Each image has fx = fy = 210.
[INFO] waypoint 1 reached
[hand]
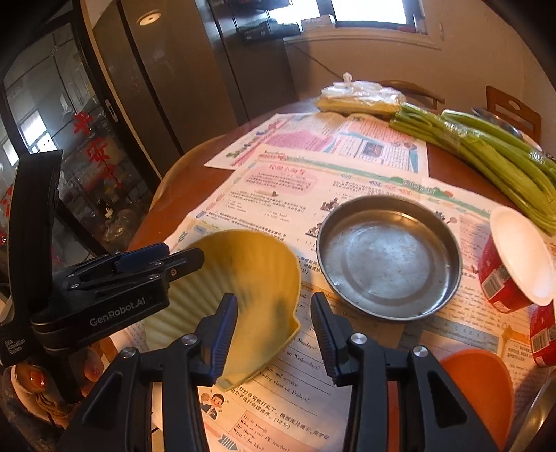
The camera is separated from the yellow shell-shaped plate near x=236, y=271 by 20.1 cm.
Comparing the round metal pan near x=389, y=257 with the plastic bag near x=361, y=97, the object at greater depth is the plastic bag.
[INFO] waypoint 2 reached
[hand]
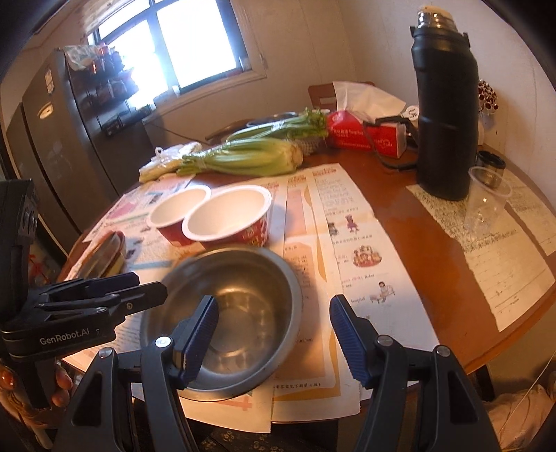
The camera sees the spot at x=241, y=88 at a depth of 112.2 cm.
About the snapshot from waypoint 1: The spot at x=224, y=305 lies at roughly 10.2 cm from the camera.
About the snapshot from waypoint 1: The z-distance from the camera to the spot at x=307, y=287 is 18.2 cm.
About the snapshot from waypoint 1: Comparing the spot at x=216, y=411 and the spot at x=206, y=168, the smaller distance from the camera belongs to the spot at x=216, y=411.
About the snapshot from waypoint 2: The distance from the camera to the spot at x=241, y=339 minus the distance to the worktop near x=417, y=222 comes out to -5.1 cm.
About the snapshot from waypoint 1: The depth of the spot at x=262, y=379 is 13.9 cm.
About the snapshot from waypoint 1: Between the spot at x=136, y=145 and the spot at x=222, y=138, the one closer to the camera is the spot at x=222, y=138.
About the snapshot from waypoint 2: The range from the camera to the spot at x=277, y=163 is 37.2 cm.
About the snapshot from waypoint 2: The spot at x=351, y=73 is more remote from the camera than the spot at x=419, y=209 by 79.7 cm.
